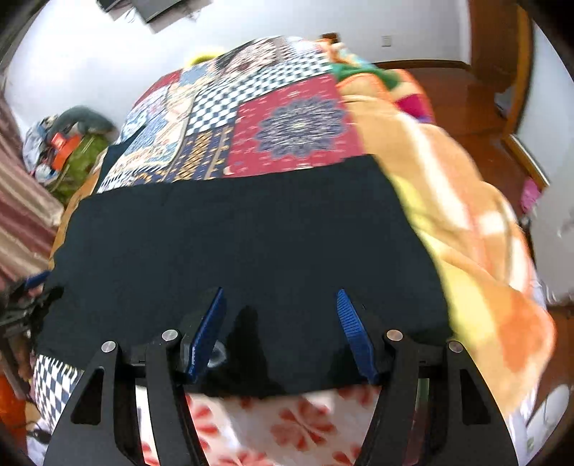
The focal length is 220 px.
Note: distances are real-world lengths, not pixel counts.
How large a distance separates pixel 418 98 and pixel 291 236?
0.927ft

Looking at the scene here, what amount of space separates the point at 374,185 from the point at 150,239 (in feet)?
0.691

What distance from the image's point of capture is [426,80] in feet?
3.263

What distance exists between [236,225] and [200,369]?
12.7 centimetres

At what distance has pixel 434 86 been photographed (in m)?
0.954

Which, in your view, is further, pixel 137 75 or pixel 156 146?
pixel 137 75

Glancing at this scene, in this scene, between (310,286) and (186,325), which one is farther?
(310,286)

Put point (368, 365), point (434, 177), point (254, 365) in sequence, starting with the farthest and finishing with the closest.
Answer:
1. point (434, 177)
2. point (254, 365)
3. point (368, 365)

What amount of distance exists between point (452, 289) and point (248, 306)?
0.144m

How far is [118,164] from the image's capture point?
1.035 ft

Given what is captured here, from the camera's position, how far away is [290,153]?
9.68 inches

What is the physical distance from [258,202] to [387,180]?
0.124 metres

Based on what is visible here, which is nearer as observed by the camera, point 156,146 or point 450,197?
point 450,197

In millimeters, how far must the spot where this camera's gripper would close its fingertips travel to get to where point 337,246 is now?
59

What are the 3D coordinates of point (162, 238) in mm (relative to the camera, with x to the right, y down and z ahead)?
(-104, 0, 179)

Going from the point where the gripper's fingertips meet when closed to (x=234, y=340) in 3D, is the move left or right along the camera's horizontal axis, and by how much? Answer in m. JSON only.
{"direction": "left", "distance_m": 0.030}

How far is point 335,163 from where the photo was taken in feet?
0.705

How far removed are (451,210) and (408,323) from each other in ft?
0.395

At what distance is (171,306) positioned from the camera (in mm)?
143

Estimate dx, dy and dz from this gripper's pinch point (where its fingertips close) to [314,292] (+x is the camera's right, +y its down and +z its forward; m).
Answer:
(0.021, -0.001, 0.012)

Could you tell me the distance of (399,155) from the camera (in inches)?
7.70

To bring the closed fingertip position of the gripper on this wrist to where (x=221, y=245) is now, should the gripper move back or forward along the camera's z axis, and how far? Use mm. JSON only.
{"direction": "forward", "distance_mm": 42}

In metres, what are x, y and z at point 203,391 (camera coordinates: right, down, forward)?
(-0.049, 0.099, 0.112)

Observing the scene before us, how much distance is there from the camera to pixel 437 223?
163 mm

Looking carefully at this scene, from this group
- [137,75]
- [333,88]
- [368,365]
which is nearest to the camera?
[368,365]

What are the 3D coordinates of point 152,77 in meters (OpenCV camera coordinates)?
(-0.880, -1.112, 1.036)

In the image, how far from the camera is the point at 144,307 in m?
0.143
